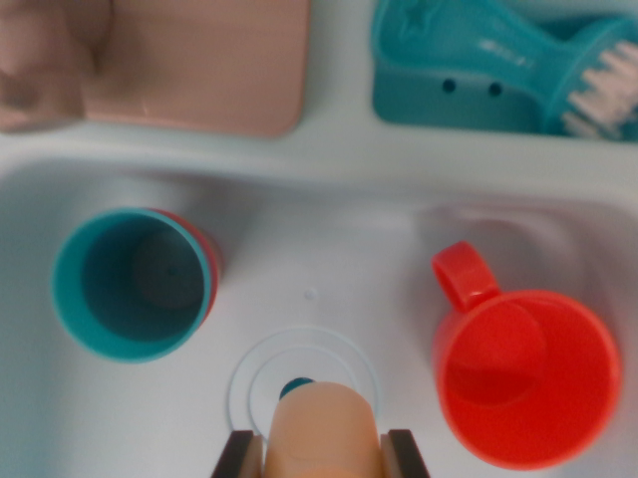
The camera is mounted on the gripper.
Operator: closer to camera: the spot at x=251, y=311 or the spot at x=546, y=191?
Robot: The spot at x=546, y=191 is closest.
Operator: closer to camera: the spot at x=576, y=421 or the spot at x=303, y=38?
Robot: The spot at x=303, y=38 is closest.
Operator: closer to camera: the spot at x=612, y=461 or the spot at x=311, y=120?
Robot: The spot at x=311, y=120 is closest.
